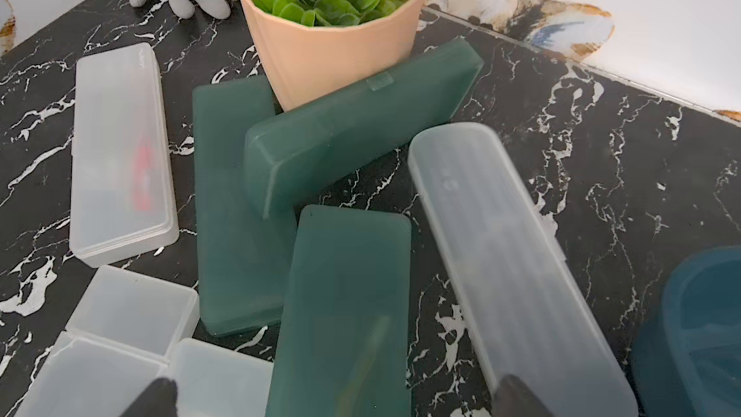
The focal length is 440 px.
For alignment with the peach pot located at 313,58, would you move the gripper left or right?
Looks like left.
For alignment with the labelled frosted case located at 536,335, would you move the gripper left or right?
Looks like right.
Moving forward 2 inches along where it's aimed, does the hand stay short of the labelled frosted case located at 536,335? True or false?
true
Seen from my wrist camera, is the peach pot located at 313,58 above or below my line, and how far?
0.2 inches up.
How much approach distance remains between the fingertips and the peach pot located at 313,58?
The peach pot located at 313,58 is 8.9 inches ahead.
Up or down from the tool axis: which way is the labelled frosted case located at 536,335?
You'd move down.
